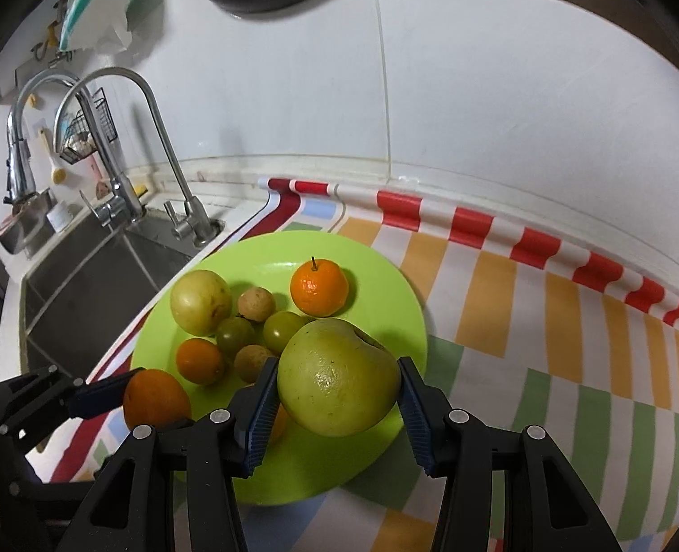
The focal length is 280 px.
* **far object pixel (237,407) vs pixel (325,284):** pixel (325,284)
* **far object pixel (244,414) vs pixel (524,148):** pixel (524,148)
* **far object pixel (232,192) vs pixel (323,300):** pixel (232,192)
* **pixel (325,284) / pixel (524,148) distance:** 20 cm
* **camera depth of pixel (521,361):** 16 cm
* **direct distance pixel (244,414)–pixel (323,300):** 11 cm
